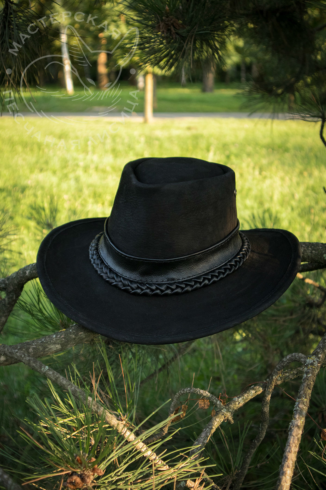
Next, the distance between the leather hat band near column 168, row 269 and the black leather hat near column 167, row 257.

0.6 in

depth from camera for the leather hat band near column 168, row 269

24.2 in

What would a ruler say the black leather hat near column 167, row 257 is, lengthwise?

13.5 in

